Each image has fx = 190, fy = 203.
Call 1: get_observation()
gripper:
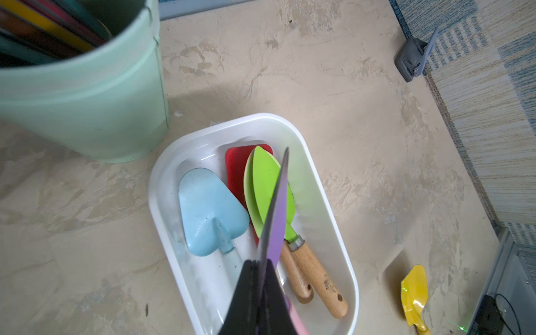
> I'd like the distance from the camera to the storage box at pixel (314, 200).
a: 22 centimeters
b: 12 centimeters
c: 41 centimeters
a
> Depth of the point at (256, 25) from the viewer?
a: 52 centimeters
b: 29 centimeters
b
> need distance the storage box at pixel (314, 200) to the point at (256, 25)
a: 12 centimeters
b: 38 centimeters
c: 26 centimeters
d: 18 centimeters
c
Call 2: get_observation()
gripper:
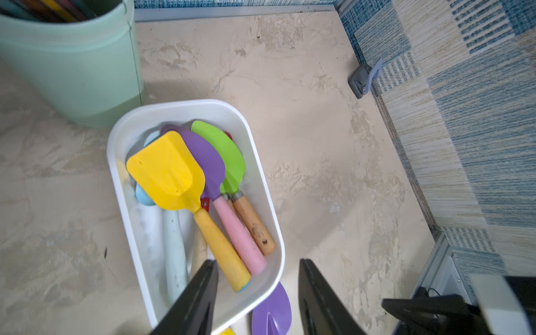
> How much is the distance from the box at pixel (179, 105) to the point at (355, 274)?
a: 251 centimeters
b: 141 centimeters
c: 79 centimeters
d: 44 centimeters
d
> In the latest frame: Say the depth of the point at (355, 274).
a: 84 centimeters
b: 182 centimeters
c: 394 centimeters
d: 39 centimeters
d
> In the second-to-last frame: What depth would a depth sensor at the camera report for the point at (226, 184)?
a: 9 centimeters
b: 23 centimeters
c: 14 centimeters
b
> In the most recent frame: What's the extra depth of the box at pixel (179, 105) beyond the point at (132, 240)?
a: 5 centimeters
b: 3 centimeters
a
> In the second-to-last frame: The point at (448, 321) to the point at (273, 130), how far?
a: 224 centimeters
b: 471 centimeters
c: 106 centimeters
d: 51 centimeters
d
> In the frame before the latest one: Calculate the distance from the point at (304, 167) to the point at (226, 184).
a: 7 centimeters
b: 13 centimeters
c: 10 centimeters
c
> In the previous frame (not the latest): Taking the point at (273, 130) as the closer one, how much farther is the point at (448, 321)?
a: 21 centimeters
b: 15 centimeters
b
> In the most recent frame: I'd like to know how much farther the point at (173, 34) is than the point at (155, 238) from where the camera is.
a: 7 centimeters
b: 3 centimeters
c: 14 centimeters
a
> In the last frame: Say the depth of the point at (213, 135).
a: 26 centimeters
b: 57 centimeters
a
